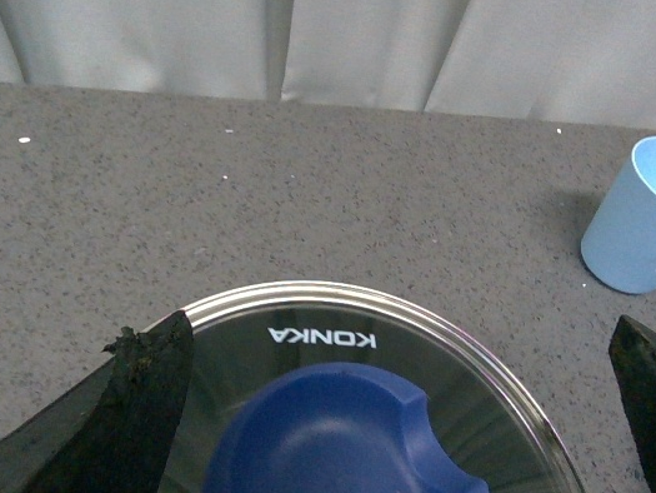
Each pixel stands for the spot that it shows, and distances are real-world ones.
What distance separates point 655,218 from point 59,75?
42.8 centimetres

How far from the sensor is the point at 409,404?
0.100 m

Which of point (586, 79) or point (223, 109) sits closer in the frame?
point (223, 109)

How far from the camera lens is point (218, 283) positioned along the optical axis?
0.937 ft

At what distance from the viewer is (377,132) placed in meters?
0.388

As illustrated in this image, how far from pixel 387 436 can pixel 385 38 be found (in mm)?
345

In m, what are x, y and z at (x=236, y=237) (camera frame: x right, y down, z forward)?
(-0.056, -0.006, 0.309)

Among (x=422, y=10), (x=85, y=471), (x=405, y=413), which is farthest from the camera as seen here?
(x=422, y=10)

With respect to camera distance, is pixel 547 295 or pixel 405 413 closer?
pixel 405 413

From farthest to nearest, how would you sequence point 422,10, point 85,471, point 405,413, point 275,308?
point 422,10
point 275,308
point 405,413
point 85,471

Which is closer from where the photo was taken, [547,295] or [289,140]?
[547,295]

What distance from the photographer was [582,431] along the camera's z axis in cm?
25.6

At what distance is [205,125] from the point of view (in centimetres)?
36.6

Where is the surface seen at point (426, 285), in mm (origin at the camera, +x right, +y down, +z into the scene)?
(61, 24, 303)

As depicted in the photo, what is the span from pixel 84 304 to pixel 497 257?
0.249 m

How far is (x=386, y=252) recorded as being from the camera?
1.040ft

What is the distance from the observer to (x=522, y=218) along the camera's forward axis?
1.154ft

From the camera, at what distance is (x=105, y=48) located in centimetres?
37.4

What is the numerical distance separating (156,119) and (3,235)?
12.9 cm

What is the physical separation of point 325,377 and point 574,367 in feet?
0.763

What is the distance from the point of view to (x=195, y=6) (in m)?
0.344

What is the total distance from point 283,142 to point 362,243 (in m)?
0.104

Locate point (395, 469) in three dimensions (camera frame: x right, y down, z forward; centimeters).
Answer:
(1.3, 4.3, 9.6)
